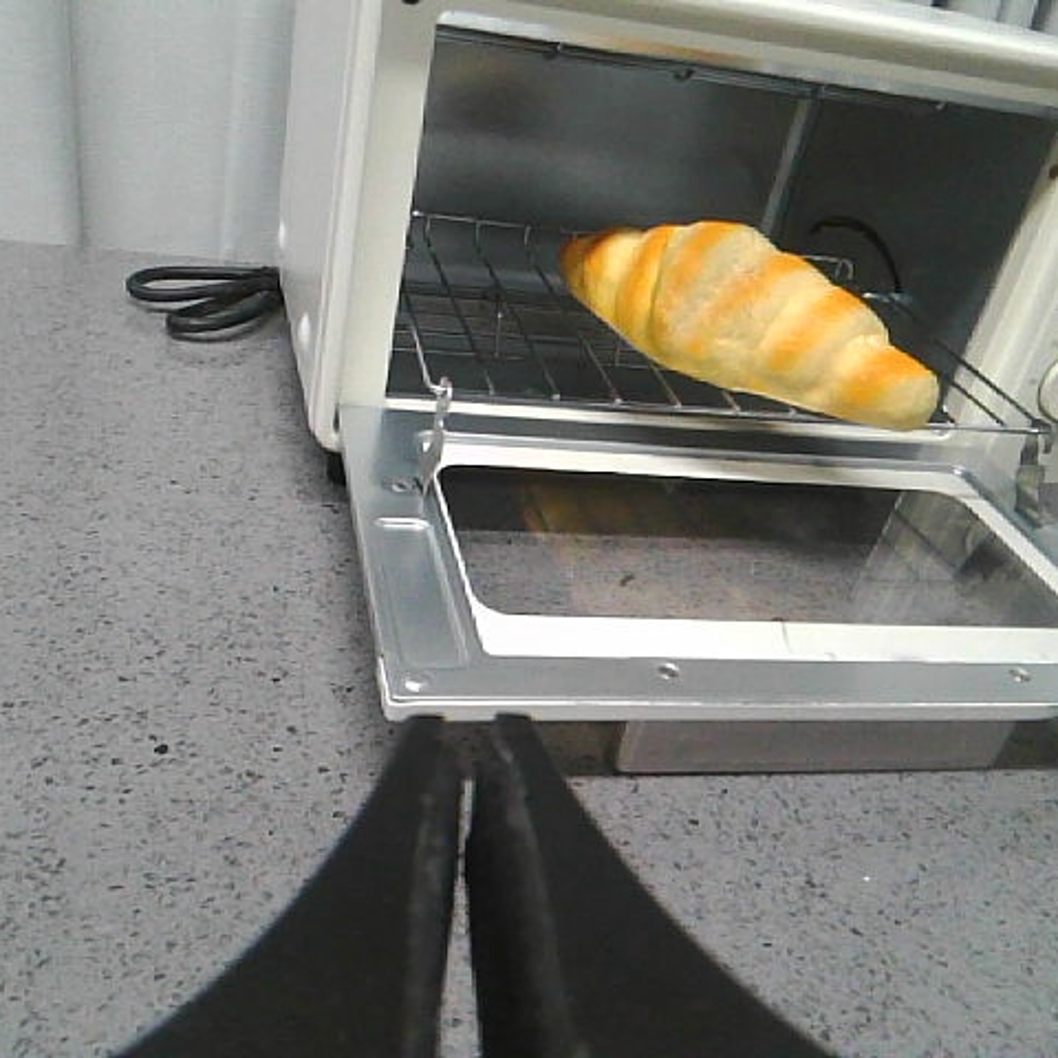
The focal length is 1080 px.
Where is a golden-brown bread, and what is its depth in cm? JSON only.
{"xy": [739, 314], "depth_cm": 38.5}
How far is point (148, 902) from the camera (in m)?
0.258
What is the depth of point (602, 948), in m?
0.072
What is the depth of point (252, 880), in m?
0.268
